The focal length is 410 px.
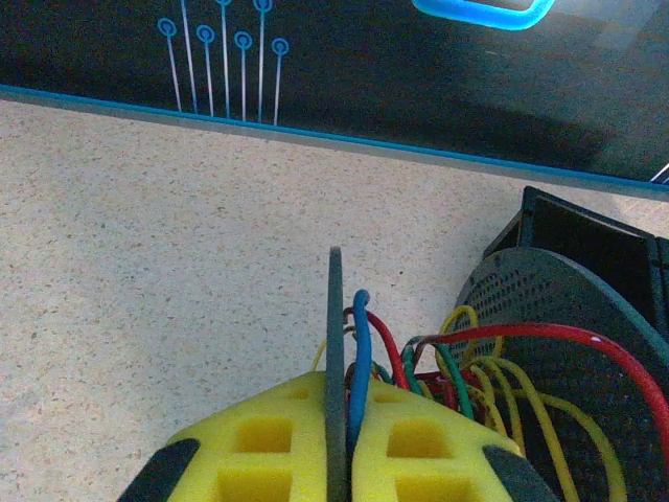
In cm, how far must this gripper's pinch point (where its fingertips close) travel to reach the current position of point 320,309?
25.6

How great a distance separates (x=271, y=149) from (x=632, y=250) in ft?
1.182

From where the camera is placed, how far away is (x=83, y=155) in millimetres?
398

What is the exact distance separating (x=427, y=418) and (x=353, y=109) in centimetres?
43.7

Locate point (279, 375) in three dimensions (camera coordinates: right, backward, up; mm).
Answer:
(-42, -312, -96)

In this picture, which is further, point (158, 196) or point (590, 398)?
point (158, 196)

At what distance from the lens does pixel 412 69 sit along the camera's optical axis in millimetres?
423

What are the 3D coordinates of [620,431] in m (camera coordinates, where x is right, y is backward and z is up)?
(0.070, -0.098, -0.044)

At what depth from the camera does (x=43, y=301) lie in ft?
1.029

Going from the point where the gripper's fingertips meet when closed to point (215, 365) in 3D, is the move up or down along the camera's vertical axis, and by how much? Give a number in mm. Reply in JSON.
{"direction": "down", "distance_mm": 53}

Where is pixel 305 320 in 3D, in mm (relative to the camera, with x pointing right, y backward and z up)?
(-24, -341, -59)

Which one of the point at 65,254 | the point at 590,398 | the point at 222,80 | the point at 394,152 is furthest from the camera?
the point at 394,152

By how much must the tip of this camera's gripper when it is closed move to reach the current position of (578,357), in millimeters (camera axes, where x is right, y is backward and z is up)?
(67, -20, 4)

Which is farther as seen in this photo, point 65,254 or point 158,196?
point 158,196

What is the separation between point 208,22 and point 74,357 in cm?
32.0

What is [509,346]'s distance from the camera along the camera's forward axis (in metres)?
0.151

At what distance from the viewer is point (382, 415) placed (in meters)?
0.072

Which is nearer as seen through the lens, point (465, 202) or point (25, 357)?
point (25, 357)

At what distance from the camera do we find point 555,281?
12.5cm

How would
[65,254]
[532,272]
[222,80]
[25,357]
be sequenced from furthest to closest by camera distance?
[222,80] → [65,254] → [25,357] → [532,272]

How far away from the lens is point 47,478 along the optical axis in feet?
0.832

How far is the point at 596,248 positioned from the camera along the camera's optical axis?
37.0 centimetres

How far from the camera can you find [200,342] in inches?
12.44

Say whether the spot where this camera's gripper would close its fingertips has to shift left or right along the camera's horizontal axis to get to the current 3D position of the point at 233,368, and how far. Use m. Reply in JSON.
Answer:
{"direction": "left", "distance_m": 0.078}

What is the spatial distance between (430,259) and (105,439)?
301 mm

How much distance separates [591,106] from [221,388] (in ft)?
1.573

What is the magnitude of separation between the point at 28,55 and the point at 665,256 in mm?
641
